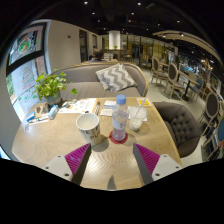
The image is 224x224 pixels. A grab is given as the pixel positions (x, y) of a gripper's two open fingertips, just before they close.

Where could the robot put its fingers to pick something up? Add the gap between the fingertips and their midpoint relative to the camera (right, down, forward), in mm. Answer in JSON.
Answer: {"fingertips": [[111, 105], [129, 107]], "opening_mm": 57, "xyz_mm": [26, -15, 276]}

